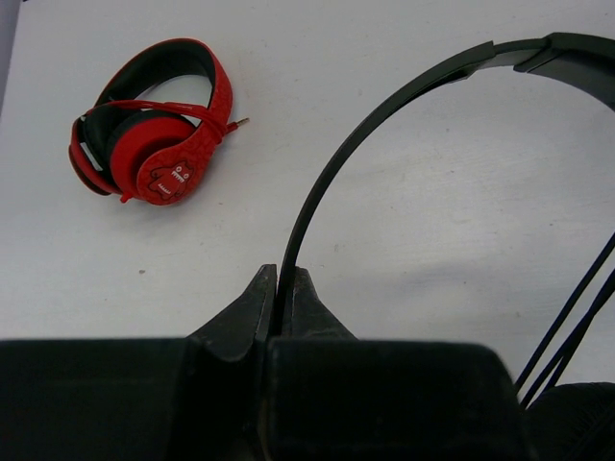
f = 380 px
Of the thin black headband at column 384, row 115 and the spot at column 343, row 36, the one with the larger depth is the spot at column 343, row 36.
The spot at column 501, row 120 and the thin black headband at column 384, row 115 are 251 millimetres apart.
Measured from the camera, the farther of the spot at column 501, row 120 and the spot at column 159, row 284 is the spot at column 159, row 284.
